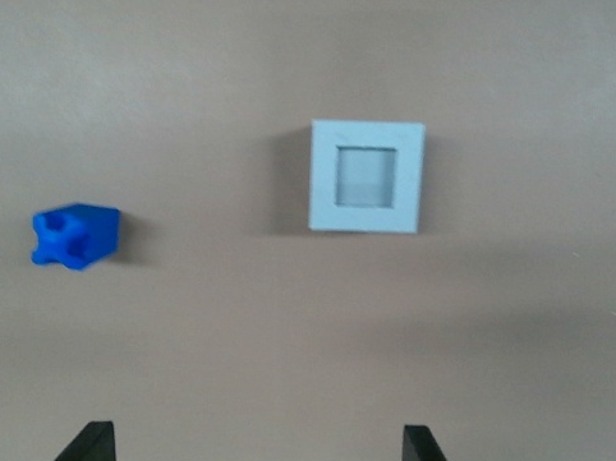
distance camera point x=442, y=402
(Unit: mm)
528 millimeters.
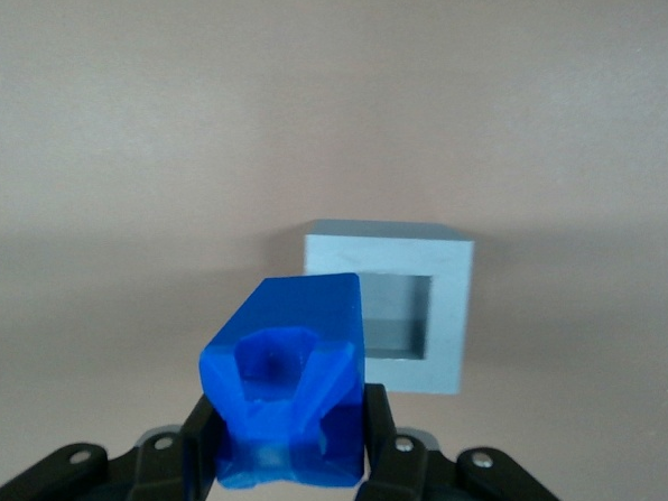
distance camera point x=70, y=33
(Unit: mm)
291 millimeters.
